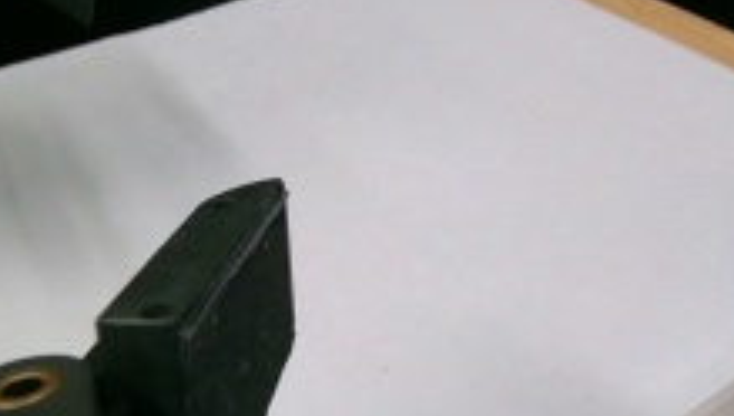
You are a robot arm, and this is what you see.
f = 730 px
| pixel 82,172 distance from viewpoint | 453 mm |
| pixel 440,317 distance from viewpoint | 335 mm |
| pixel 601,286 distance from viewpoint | 337 mm |
